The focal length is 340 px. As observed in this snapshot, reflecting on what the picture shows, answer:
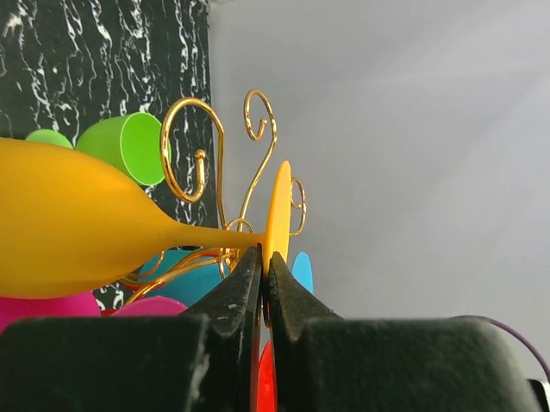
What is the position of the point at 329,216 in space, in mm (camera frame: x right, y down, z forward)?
(128, 25, 792)

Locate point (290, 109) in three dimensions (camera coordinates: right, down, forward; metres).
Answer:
(0.038, -0.228, 0.806)

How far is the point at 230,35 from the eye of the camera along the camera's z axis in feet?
2.800

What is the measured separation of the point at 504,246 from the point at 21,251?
763 millimetres

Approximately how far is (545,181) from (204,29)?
78.3 cm

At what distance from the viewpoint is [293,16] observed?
0.792m

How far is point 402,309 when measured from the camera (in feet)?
2.446

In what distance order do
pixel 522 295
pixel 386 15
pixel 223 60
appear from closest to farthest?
pixel 522 295 < pixel 386 15 < pixel 223 60

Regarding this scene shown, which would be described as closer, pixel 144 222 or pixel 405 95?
pixel 144 222

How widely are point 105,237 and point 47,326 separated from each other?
4.94 inches

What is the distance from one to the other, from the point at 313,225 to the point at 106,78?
0.520 metres

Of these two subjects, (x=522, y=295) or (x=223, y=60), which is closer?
(x=522, y=295)

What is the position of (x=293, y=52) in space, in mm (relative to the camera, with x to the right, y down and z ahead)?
(44, -362, 795)

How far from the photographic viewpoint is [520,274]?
2.143ft

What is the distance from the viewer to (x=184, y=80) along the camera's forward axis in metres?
0.721

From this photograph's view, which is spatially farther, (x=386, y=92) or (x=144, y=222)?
(x=386, y=92)

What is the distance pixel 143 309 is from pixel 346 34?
76.6 centimetres

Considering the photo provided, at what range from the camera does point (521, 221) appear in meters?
0.644

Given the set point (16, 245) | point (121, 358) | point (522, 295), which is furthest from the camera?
point (522, 295)

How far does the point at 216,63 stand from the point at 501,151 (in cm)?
67.2

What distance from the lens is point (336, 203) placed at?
2.567 ft

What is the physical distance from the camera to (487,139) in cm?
65.4

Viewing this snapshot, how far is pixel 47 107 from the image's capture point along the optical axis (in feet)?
1.438
